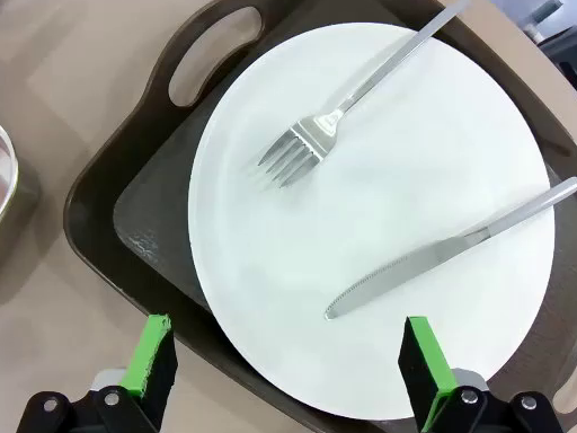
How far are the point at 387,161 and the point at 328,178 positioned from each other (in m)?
0.044

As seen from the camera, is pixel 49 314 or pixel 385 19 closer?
pixel 49 314

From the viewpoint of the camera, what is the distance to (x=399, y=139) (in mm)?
264

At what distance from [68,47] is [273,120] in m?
0.153

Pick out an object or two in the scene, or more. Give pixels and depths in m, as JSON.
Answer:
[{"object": "fork", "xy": [326, 123], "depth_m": 0.246}, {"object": "knife", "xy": [449, 254], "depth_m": 0.251}]

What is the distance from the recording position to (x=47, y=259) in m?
0.222

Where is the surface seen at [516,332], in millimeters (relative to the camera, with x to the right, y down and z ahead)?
(161, 83, 250)

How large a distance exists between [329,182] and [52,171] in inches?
6.91

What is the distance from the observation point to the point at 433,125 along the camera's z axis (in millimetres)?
270

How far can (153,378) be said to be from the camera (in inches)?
4.05

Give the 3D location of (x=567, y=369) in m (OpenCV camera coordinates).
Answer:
(0.238, 0.133, 0.276)

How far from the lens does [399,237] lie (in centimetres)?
25.9

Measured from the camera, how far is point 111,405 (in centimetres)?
8.3

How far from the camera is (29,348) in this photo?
0.701ft

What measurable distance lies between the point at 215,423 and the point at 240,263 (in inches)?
4.06

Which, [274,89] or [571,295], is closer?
[274,89]

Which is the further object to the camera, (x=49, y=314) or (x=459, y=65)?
(x=459, y=65)

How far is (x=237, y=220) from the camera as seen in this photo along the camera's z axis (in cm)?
23.3
